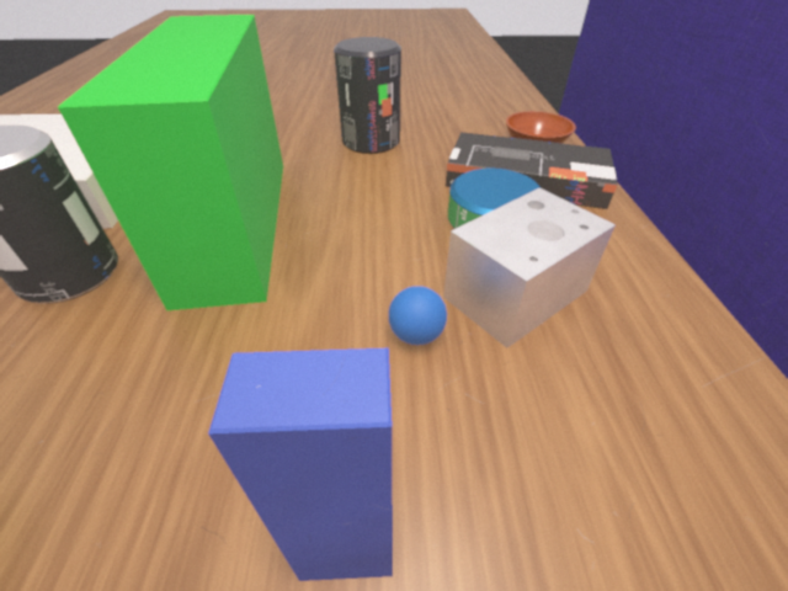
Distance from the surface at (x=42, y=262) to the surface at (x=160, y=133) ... 152 mm
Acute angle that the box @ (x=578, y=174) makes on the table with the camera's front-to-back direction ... 74 degrees
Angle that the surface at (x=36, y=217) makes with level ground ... 90 degrees
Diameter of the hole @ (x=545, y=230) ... 24 mm
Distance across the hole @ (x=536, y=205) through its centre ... 13 mm
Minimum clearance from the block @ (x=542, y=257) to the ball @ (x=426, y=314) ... 22 mm
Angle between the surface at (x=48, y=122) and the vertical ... 90 degrees
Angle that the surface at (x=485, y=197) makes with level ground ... 0 degrees
